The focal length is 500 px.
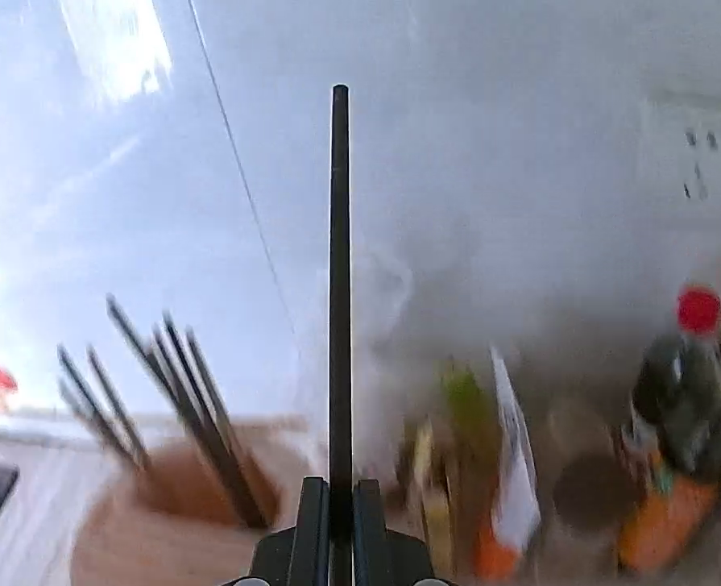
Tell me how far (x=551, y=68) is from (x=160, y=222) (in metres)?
0.28

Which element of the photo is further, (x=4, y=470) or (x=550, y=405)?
(x=4, y=470)

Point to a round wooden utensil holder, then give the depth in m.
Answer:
[166,528], 0.221 m

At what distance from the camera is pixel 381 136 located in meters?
0.29

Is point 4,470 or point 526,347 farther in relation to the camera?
point 4,470

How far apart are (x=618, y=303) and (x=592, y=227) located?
6.6cm

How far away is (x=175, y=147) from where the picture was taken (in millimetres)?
308

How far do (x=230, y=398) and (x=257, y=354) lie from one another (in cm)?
7.3

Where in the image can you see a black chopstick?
(339, 270)

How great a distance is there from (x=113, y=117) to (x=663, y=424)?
42.2 cm

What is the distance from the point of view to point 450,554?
0.32m

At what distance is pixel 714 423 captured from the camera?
0.24m

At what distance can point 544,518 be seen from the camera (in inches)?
11.80

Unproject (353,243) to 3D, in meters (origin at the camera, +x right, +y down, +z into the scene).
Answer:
(-0.005, -0.033, 0.332)

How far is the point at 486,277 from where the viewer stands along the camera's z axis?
330 mm

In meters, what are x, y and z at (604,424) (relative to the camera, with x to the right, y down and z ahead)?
(0.202, 0.101, 0.362)

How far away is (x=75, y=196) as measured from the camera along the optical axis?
342mm

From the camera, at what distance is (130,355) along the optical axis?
44.5cm

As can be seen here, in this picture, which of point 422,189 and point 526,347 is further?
point 526,347
